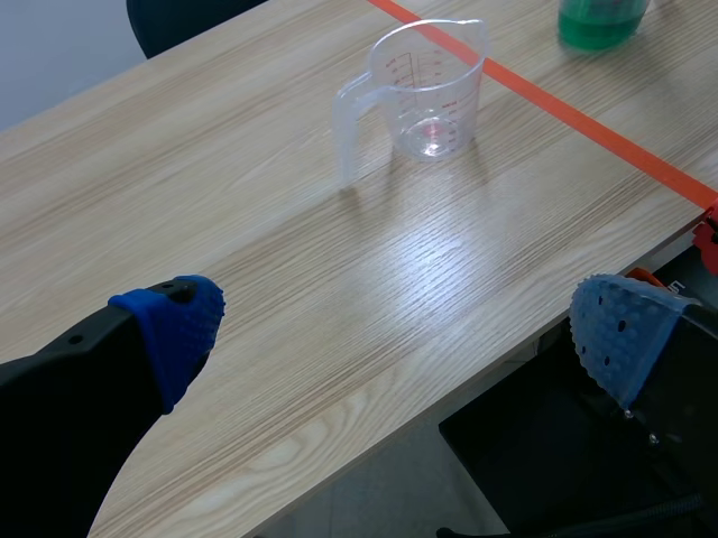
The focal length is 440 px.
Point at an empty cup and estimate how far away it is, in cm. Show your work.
Position in the image: (426, 90)
Edge pixels: (332, 110), (478, 91)
Size in the image = sqrt((478 - 332)**2 + (110 - 91)**2) = 147 px
Real size ~ 11.4 cm
Depth = focal length * real size / size in the image = 440 * 11.4 / 147 = 34.1 cm
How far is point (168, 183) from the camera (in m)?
0.444
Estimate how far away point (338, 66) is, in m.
0.502
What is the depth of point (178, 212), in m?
0.419
